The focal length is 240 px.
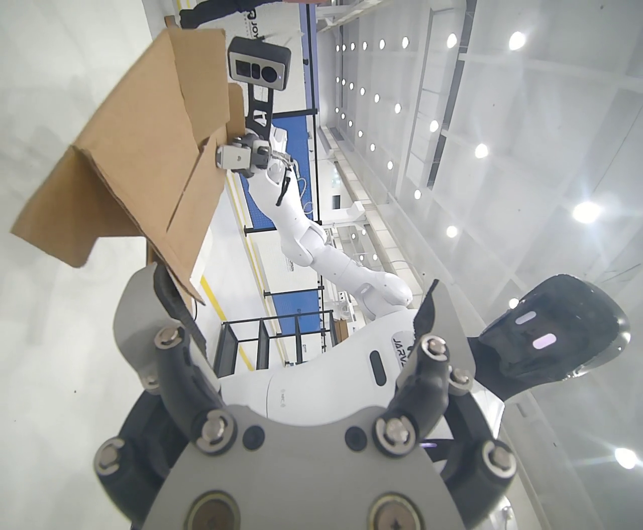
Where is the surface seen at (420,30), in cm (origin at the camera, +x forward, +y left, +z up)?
(423.9, -216.2, 454.7)

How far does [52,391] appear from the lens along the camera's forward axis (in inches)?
8.75

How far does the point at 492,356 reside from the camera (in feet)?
1.54

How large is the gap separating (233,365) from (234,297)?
0.79m

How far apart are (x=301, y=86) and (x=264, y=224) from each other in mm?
1760

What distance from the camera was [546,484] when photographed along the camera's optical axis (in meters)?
3.12

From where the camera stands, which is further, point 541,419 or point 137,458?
point 541,419

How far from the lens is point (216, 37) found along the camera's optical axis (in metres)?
0.13

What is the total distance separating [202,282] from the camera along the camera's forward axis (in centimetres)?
202.1

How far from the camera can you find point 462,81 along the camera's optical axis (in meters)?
3.78

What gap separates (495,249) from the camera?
12.276 ft

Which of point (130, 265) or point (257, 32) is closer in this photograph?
point (130, 265)

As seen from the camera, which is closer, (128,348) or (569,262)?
(128,348)

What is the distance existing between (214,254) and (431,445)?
7.529ft

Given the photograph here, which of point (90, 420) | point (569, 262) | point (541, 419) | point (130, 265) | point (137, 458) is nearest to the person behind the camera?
point (137, 458)

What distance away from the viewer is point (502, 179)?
3.45 meters

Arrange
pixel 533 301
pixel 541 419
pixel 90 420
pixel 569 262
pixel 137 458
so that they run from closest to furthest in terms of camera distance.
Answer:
pixel 137 458, pixel 90 420, pixel 533 301, pixel 569 262, pixel 541 419

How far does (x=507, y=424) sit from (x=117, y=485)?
5637mm

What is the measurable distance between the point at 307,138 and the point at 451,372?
3090 millimetres

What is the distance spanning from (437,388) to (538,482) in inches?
227.27

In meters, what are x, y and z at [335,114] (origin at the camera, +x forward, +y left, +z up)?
(6.967, -0.840, 4.575)

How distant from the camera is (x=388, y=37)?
16.631ft

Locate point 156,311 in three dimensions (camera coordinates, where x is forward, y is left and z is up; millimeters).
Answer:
(86, 54, -16)
